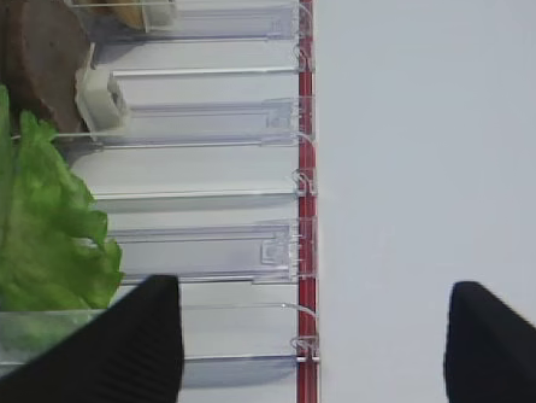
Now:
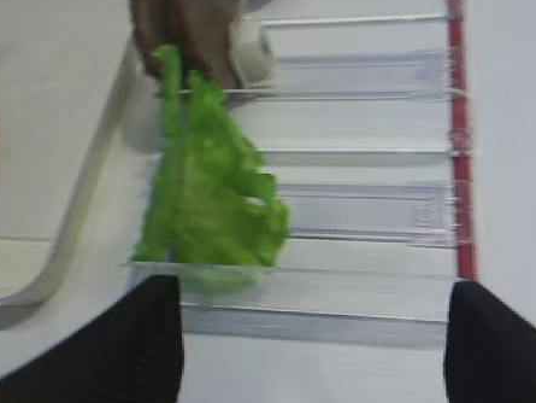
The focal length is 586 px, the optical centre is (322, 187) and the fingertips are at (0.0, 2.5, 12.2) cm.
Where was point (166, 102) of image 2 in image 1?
out of view
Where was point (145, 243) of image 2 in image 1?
out of view
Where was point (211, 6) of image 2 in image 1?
[55, 52]
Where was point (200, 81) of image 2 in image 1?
[32, 122]
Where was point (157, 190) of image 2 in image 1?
out of view
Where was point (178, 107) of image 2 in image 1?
[2, 146]
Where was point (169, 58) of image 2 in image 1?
out of view
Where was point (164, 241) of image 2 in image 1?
out of view
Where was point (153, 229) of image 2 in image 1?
out of view
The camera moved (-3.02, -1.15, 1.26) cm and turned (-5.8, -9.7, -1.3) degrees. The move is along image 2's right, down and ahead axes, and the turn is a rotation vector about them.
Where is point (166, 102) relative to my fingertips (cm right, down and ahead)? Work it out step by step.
In image 1: out of view, so can't triangulate
Depth by eye ≈ 27.8 cm
Right of the camera = (x − centre x) × depth ÷ focal length = (166 − 322) × 27.8 ÷ 586 = -7.4 cm
Down from the camera = (y − centre y) × depth ÷ focal length = (102 − 187) × 27.8 ÷ 586 = -4.0 cm
Offset = (right, down, depth) − fingertips = (-7.4, -4.0, 27.8) − (0.0, 2.5, 12.2) = (-7.4, -6.5, 15.6) cm
Would closing now pinch that exact spot? no
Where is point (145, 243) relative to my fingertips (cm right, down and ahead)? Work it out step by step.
In image 1: out of view, so can't triangulate
Depth by eye ≈ 27.4 cm
Right of the camera = (x − centre x) × depth ÷ focal length = (145 − 322) × 27.4 ÷ 586 = -8.3 cm
Down from the camera = (y − centre y) × depth ÷ focal length = (243 − 187) × 27.4 ÷ 586 = 2.6 cm
Offset = (right, down, depth) − fingertips = (-8.3, 2.6, 27.4) − (0.0, 2.5, 12.2) = (-8.3, 0.1, 15.2) cm
Would closing now pinch that exact spot? no
